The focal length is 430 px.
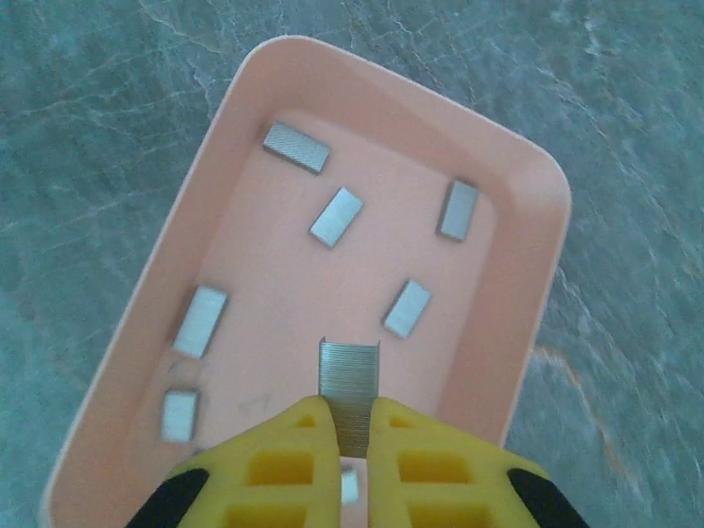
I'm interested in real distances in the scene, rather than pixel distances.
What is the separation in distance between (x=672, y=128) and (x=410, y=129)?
0.160 m

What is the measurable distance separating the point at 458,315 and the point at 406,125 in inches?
3.37

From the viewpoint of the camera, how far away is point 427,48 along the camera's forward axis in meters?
0.207

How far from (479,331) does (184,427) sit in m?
0.124

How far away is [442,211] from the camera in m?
0.194

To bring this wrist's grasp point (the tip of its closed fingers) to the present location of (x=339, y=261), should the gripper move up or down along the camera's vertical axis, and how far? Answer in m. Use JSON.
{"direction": "up", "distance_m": 0.035}

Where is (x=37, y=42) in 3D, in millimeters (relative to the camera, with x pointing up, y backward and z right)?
(88, -172, -129)

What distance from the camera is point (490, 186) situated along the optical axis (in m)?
0.186

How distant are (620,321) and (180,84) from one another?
235mm

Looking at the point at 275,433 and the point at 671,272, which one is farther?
the point at 671,272

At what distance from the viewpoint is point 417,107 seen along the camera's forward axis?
16.6cm

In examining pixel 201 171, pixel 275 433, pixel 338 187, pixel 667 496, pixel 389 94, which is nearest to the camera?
pixel 275 433

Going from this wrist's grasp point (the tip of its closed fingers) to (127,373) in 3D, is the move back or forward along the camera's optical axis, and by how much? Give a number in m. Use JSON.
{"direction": "forward", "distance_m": 0.049}

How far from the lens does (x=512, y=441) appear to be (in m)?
0.196

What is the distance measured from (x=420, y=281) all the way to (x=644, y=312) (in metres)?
0.122

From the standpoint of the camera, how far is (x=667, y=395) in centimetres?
21.5

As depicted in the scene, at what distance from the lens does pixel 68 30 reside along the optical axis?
0.574 ft

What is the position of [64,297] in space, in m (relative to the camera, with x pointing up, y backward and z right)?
(-0.014, -0.165, -0.113)

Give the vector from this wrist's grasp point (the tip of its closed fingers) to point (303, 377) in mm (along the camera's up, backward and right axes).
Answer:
(-14, -85, -23)

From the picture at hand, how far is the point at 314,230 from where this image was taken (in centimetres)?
17.9

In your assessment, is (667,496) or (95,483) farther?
(667,496)

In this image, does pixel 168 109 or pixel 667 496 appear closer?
pixel 168 109

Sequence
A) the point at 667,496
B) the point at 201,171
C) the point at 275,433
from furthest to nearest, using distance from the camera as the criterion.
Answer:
the point at 667,496 → the point at 201,171 → the point at 275,433

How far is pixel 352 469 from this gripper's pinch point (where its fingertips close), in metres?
0.099

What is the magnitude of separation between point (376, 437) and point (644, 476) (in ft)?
0.679

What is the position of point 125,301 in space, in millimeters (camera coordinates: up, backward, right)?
(-16, -170, -91)

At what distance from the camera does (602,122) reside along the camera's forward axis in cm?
22.3
